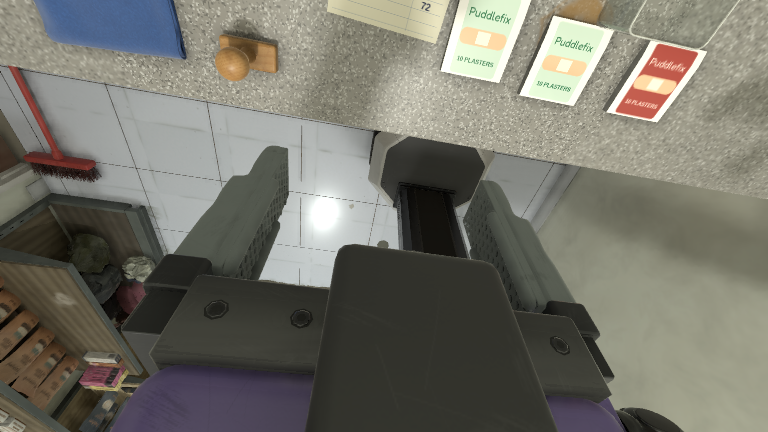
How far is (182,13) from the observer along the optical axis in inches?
13.34

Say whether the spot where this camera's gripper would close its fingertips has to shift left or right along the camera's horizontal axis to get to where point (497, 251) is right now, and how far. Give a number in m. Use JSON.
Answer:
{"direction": "right", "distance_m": 0.048}

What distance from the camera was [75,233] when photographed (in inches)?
66.72

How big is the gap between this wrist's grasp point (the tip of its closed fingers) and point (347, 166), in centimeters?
136.2

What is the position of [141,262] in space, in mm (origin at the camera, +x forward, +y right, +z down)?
(1763, -1401, 269)

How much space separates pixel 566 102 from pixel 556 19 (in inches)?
3.87

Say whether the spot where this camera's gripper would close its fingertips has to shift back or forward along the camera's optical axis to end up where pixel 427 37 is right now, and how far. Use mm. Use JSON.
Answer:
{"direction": "forward", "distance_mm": 194}

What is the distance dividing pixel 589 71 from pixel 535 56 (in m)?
0.070

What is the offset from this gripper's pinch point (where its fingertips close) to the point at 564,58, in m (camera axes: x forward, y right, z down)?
(0.198, 0.211, -0.169)

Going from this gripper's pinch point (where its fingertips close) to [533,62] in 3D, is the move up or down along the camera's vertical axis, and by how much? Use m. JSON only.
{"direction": "up", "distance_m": 0.166}

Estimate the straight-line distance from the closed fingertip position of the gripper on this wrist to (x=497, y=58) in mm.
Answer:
293

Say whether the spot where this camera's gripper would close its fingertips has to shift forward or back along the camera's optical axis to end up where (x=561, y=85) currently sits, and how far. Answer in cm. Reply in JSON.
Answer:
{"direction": "forward", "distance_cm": 21.7}

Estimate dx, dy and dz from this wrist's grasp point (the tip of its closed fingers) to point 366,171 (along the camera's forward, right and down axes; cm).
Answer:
(134.9, -8.6, -20.5)

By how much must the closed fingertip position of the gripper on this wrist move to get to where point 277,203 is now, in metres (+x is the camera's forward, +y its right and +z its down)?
(-0.019, -0.048, 0.009)

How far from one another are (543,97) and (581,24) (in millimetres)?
80

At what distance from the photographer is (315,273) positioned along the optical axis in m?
1.982

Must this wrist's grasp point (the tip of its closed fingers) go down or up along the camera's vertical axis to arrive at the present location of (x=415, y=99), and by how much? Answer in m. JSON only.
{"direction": "up", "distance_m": 0.136}

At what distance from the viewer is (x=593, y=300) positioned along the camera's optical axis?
1.213m

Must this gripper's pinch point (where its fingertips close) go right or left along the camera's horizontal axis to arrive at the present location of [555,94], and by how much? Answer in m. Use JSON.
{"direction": "right", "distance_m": 0.215}

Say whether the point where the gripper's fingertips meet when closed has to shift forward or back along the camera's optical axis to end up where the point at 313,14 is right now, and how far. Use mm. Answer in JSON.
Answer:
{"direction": "forward", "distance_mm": 181}
